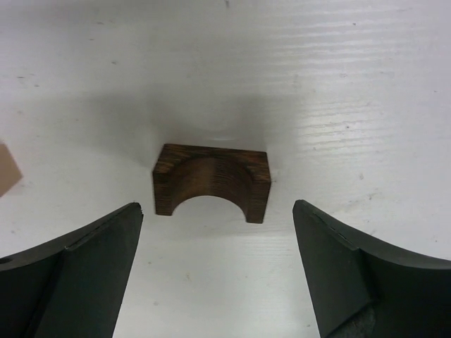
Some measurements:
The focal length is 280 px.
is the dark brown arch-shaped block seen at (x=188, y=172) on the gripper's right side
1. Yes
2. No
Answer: 2
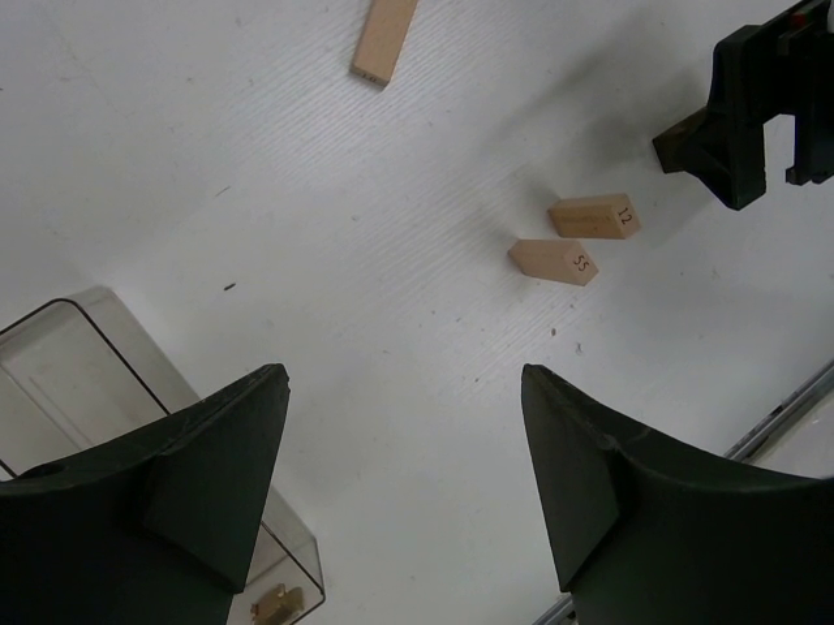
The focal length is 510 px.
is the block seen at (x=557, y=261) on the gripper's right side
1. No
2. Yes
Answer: 2
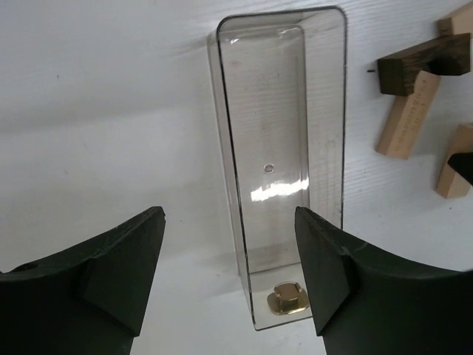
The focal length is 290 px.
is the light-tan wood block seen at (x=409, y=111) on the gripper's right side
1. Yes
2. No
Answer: 1
